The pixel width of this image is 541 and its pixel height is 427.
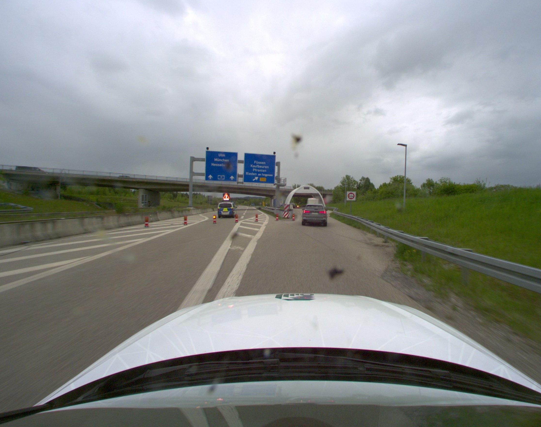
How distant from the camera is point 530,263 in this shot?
5.26m

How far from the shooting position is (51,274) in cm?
581

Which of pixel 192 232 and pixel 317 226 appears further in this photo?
pixel 317 226

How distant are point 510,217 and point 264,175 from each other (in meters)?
33.7

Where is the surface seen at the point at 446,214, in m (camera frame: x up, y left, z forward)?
(-0.08, -10.88, 13.65)

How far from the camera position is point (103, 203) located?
68.3m

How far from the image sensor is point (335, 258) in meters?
6.68

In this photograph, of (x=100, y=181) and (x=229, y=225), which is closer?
(x=229, y=225)

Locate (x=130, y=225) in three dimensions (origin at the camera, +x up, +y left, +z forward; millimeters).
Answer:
(-823, 10307, 18602)

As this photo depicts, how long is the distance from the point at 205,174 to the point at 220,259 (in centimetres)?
3501

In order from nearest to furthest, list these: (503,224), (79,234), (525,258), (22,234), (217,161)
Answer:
(525,258)
(503,224)
(22,234)
(79,234)
(217,161)

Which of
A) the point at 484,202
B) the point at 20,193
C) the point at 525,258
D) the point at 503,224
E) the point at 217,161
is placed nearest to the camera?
the point at 525,258

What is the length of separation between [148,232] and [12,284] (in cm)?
955

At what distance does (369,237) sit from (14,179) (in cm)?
7496

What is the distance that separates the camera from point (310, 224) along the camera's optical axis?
17517mm

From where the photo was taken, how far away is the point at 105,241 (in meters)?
11.0

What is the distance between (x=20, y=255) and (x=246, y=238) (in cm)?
724

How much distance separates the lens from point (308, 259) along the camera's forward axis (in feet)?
22.0

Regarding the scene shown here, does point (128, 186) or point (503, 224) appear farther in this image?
point (128, 186)

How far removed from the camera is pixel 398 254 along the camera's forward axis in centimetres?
692

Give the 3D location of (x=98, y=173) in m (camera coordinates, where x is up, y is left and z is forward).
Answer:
(9.59, 40.95, 60.37)

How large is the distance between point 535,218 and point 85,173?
74736 mm

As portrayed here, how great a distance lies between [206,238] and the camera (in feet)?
37.0
